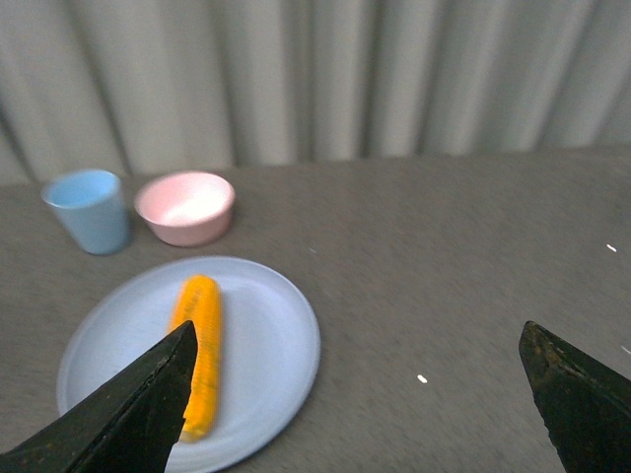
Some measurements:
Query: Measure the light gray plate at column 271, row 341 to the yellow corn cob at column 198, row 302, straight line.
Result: 81 mm.
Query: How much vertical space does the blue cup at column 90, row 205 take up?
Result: 82 mm.
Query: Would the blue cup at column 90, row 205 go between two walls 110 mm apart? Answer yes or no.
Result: Yes.
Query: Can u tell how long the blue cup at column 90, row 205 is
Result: 109 mm.
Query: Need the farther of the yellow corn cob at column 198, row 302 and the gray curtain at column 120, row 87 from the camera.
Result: The gray curtain.
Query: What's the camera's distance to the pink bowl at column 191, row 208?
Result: 568 mm.
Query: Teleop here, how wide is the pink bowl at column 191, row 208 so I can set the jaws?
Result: 122 mm.
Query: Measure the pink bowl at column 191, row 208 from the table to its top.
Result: 42 mm.
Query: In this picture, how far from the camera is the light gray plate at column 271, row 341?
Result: 387 mm.
